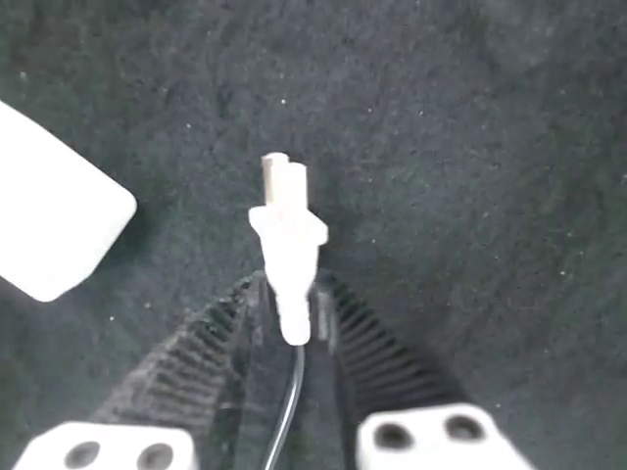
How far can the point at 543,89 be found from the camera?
11.7 cm

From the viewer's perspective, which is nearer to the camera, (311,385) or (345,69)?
(345,69)

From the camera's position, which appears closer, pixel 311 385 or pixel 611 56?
pixel 611 56

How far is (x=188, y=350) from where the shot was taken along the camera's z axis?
0.315 feet

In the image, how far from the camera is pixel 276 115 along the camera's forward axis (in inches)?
4.56

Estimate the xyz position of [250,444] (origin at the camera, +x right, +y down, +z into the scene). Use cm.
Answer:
(-1.9, 6.9, 14.4)

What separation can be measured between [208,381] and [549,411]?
11.6 centimetres

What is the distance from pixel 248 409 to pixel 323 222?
65mm

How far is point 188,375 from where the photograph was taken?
0.090m

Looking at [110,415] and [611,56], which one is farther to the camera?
[611,56]

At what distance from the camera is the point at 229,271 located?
12.7cm

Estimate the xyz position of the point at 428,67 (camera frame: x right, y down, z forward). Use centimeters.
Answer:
(3.1, -4.1, 11.4)

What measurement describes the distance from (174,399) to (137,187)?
60mm

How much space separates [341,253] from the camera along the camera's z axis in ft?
0.416

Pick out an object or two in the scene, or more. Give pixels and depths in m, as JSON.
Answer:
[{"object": "socket block", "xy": [49, 225], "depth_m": 0.100}, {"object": "plug", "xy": [287, 246], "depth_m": 0.113}]

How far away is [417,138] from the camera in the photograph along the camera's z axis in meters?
0.119

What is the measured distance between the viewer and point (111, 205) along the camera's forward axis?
106 millimetres

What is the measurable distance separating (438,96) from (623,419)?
0.408 feet
